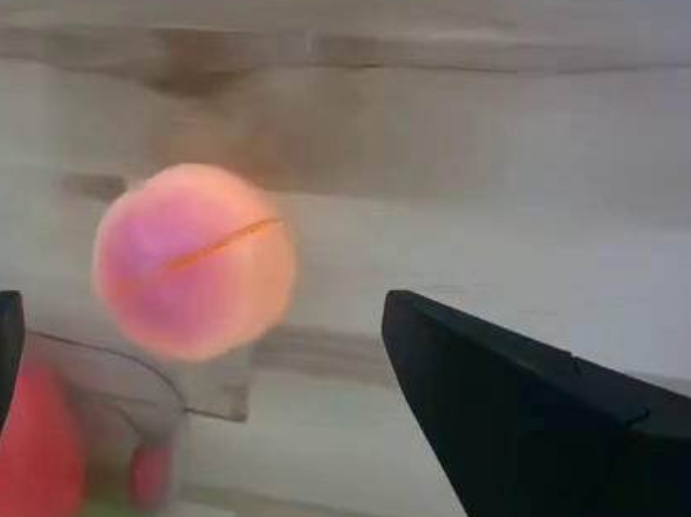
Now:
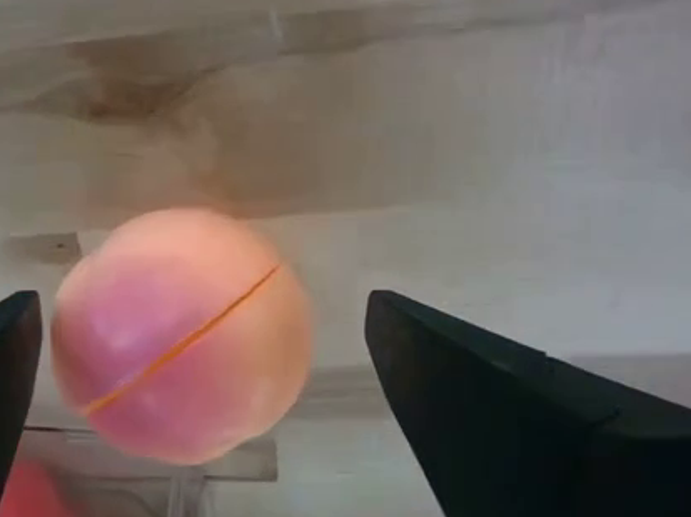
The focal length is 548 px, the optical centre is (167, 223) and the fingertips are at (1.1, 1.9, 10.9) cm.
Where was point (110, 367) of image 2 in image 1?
[140, 261]
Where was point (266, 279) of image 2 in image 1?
[262, 227]
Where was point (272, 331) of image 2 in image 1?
[256, 265]
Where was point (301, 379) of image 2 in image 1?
[279, 309]
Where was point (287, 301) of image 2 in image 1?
[274, 246]
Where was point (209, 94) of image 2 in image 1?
[252, 85]
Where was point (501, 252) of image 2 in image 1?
[463, 253]
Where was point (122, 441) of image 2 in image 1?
[135, 326]
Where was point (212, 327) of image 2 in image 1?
[216, 250]
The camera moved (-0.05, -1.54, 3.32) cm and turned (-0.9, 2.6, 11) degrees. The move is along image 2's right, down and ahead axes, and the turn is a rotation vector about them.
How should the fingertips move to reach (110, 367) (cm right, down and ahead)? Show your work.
Match in image 1: (140, 261)
Lens distortion: small
Corrected for the turn = (140, 261) rotated by (0.9, -2.6, -11) degrees = (122, 259)
Shift in y = 259 - 367 = -108 px
Pixels from centre = 259 - 223 = 36 px
Depth = (focal length × move down - pixels from centre × move ahead) / shift = (548 × (-1.54) - 36 × 3.32) / (-108) = (-843.92 - 119.52) / (-108) = -963.44 / (-108) = 8.9 cm
Right of the camera = (x - centre x) × depth / focal length = (110 - 167) × 8.9 / 548 = -0.9 cm
Down from the camera = (y - centre y) × depth / focal length = (367 - 223) × 8.9 / 548 = 2.3 cm
From the fingertips = (right, down, depth) - fingertips = (-0.9, 2.3, 8.9) - (1.1, 1.9, 10.9) = (-2.0, 0.4, -2.0) cm
If I closed now, would that point be between the fingertips? yes
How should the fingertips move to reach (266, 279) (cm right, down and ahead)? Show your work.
Match in image 1: (262, 227)
Lens distortion: small
Corrected for the turn = (262, 227) rotated by (0.9, -2.6, -11) degrees = (235, 203)
Shift in y = 203 - 279 = -76 px
Pixels from centre = 203 - 223 = -20 px
Depth = (focal length × move down - pixels from centre × move ahead) / shift = (548 × (-1.54) - (-20) × 3.32) / (-76) = (-843.92 - (-66.4)) / (-76) = -777.52 / (-76) = 10.2 cm
Right of the camera = (x - centre x) × depth / focal length = (266 - 167) × 10.2 / 548 = 1.8 cm
Down from the camera = (y - centre y) × depth / focal length = (279 - 223) × 10.2 / 548 = 1.0 cm
From the fingertips = (right, down, depth) - fingertips = (1.8, 1.0, 10.2) - (1.1, 1.9, 10.9) = (0.7, -0.9, -0.7) cm
If I closed now, would that point be between the fingertips? maybe
